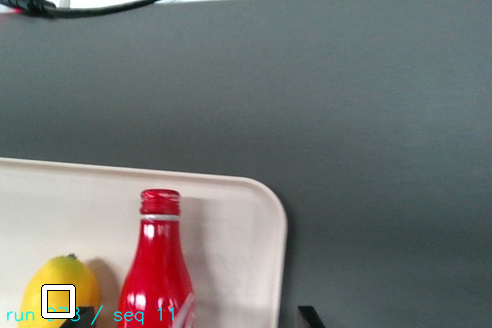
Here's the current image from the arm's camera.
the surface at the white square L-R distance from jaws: left 101 millimeters
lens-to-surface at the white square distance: 241 millimeters
